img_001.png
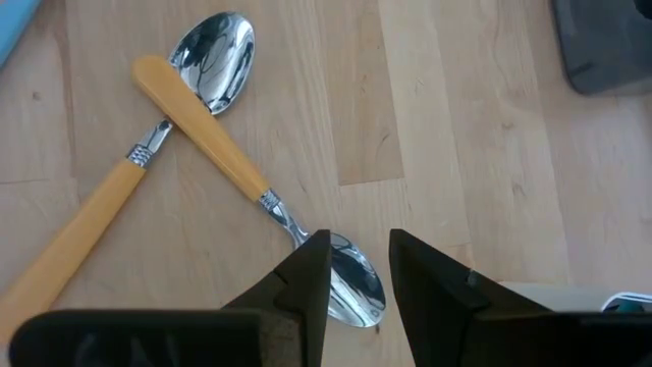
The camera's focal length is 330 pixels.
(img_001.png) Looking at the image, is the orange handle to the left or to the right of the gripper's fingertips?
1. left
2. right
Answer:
1
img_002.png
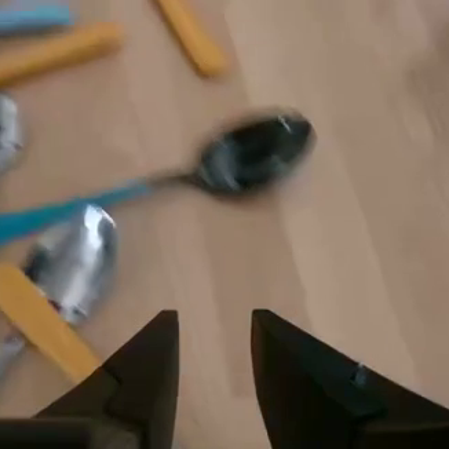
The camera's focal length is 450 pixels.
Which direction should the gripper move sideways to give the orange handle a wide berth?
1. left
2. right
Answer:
2
